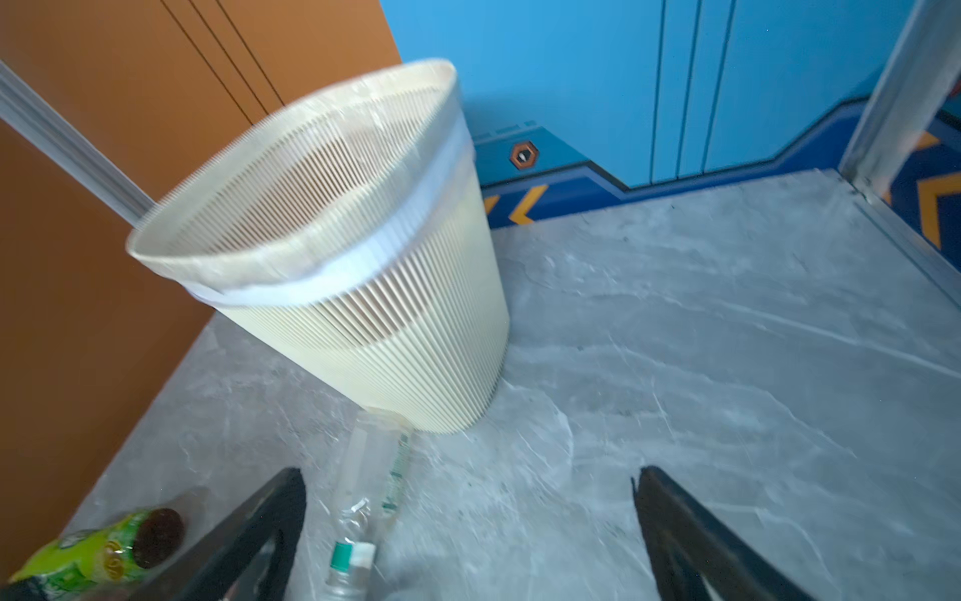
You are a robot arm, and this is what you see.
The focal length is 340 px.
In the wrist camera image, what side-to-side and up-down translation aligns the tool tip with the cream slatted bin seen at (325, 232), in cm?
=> left by 7.2 cm, then up by 3.4 cm
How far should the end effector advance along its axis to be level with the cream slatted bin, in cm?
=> 10.9 cm
